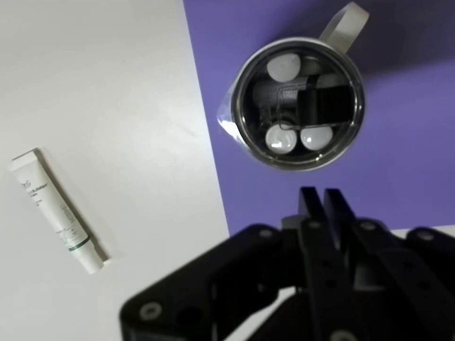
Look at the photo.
In the comparison between the white tube near (26, 167) and the mug near (319, 85), the closer to the camera is the mug.
The real-world length of the white tube near (26, 167) comes to approximately 14.3 centimetres.
